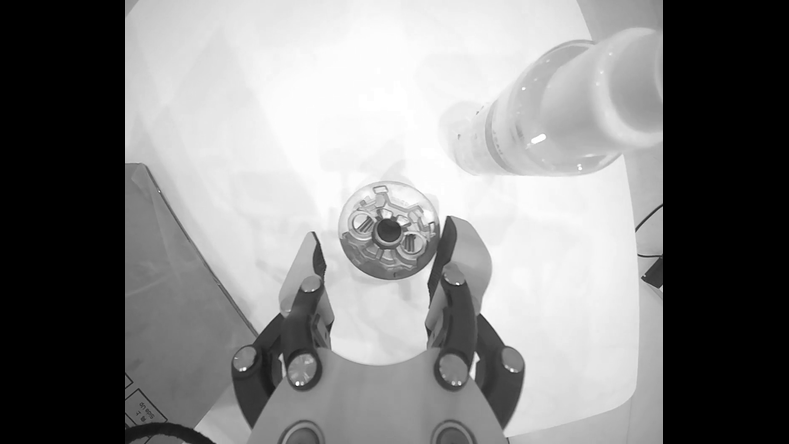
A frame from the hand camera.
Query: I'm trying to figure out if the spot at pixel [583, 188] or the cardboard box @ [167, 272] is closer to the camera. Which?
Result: The spot at pixel [583, 188].
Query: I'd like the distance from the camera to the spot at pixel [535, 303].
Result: Approximately 169 mm.
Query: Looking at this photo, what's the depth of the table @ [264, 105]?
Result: I'd estimate 159 mm.
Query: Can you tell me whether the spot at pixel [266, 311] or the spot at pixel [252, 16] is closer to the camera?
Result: The spot at pixel [252, 16], I think.
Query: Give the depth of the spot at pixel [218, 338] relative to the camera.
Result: Estimated at 192 mm.
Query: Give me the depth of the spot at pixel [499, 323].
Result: Around 179 mm.
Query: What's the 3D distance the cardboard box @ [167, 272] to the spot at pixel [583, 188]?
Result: About 356 mm.
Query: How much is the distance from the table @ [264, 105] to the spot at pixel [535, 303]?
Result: 282 mm or so.
